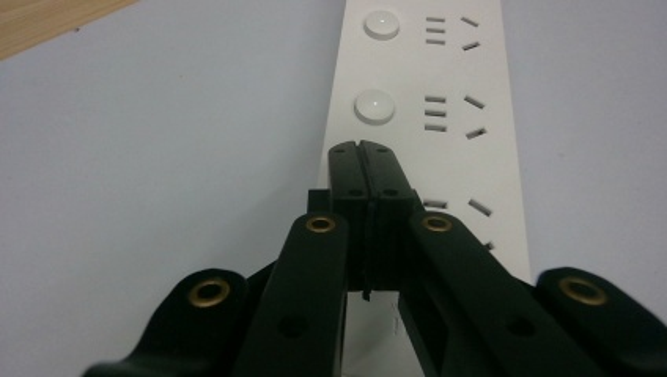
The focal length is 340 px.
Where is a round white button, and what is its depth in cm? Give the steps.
Position in the image: (381, 24)
Opposite edges: (365, 25), (398, 25)
Span in the image = 398 - 365 = 33 px
Physical span: about 1.4 cm
Distance from the camera = focal length * physical span / span in the image = 340 * 1.4 / 33 = 14.4 cm
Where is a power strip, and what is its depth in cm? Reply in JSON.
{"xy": [422, 99], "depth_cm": 12.7}
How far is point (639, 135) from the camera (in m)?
0.155
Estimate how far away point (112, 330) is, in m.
0.124
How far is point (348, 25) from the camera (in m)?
0.143
